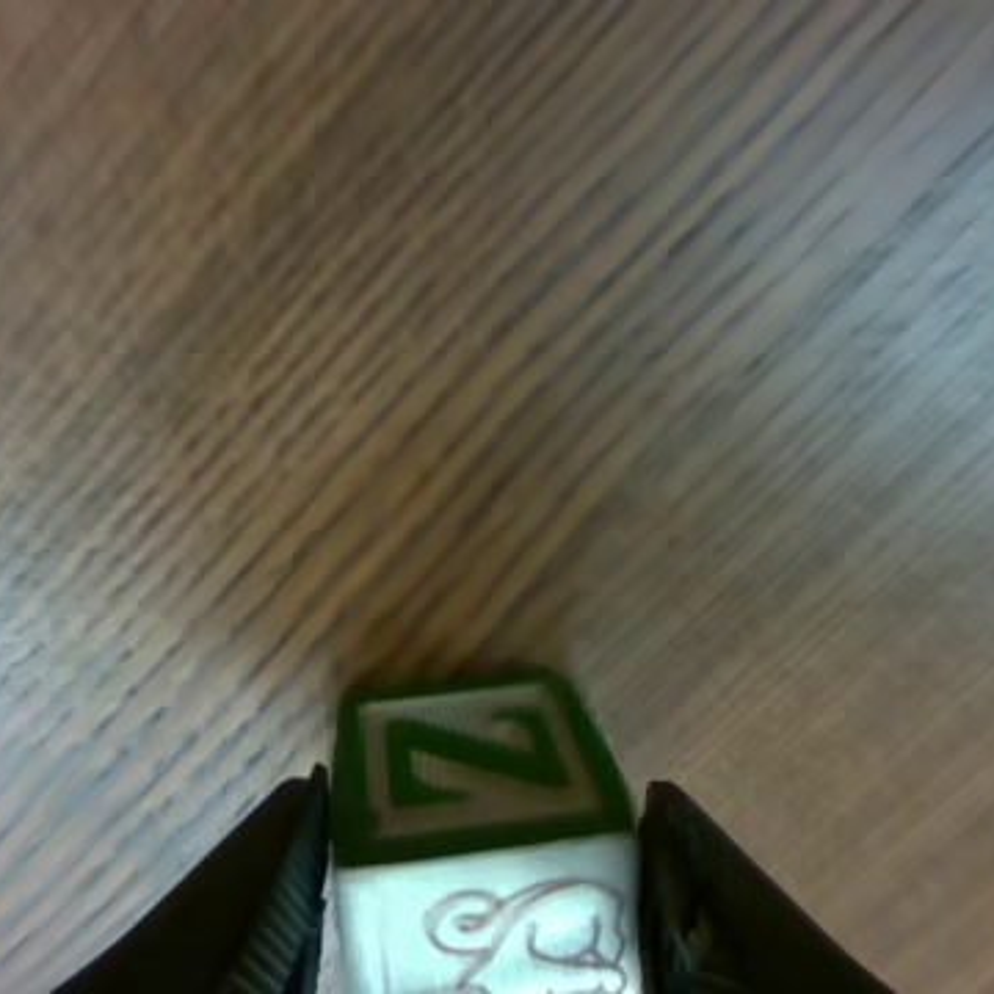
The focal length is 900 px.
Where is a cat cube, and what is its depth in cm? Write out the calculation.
Location: (481, 804)
Edges: (332, 838), (630, 831)
Span in the image = √((630 − 332)² + (838 − 831)²) = 298 px
Physical span ≈ 2.9 cm
Depth = focal length × physical span ÷ span in the image = 900 × 2.9 ÷ 298 = 8.8 cm
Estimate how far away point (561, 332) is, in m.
0.099
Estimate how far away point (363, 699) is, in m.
0.108
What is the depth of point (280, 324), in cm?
9.2
